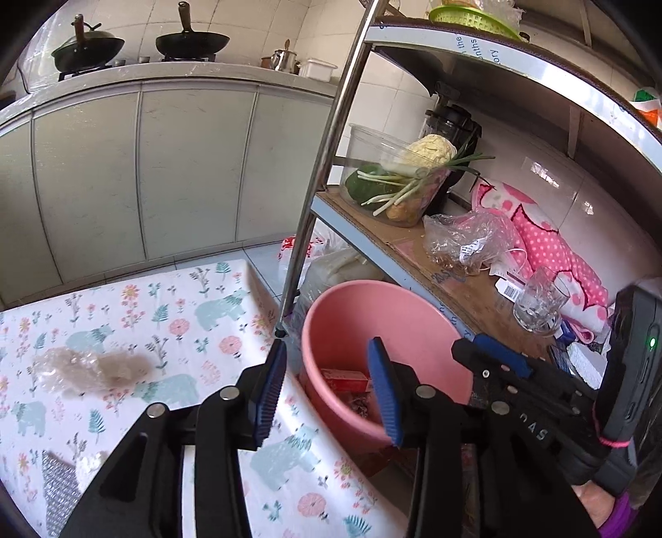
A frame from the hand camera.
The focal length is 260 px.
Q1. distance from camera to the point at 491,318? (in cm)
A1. 32.7

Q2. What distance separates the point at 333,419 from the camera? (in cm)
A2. 23.6

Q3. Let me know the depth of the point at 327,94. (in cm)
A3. 80.0

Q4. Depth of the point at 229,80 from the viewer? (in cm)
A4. 57.2

